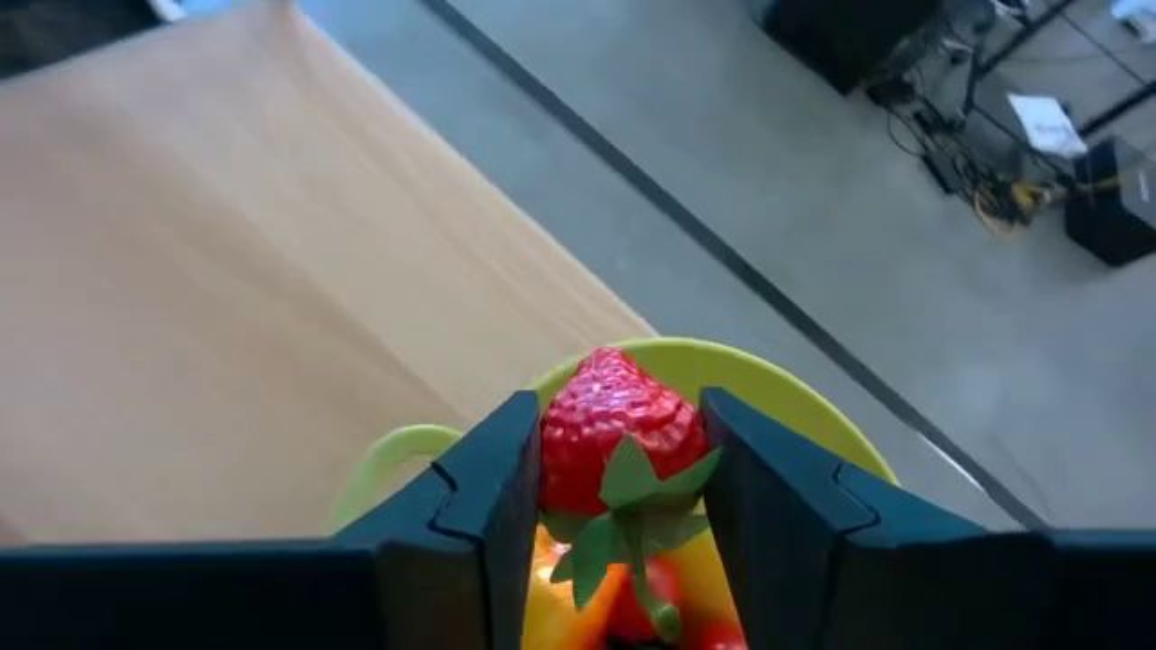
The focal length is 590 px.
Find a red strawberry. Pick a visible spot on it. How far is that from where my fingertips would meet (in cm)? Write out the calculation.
Where the fingertips would meet: at (631, 421), depth ≈ 10.9 cm
Red strawberry: at (611, 405), depth ≈ 10.2 cm
Forward = object depth - fingertip depth = 10.2 - 10.9 = -0.7 cm
Right of the fingertips ≈ -0.4 cm
Down from the fingertips ≈ -0.4 cm
Total distance = √(forward² + right² + down²) = √((-0.7)² + (-0.4)² + (-0.4)²) = 0.9 cm
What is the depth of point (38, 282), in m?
0.184
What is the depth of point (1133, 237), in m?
2.399
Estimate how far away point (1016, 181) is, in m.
2.449
